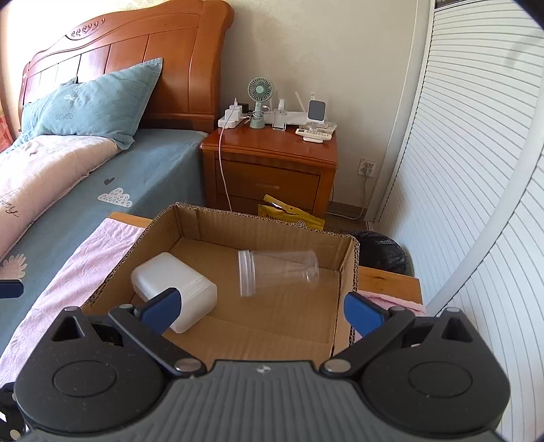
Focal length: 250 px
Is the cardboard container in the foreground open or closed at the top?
Open at the top
Does the gap between the lens and the open cardboard box at [350, 272] exceed 0.1m? Format: JSON
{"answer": true}
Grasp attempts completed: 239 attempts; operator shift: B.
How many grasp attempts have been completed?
A total of 239 attempts have been completed.
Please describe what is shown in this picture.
A black gripper with blue pads is positioned at an open cardboard box holding a white container and a clear plastic item, with a bed and a wooden nightstand behind it.
Which one is deeper in the image, the point at [126, 103] or the white plastic container at [166, 273]? Format: JSON
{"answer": "point at [126, 103]"}
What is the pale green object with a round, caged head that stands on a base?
A small fan
Depth reading at the point at [256, 256]? I need it in metres. Format: JSON
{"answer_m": 0.310}
How far is the wooden nightstand at [272, 170] from where the picture was taken? I need it in metres. Format: JSON
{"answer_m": 0.848}
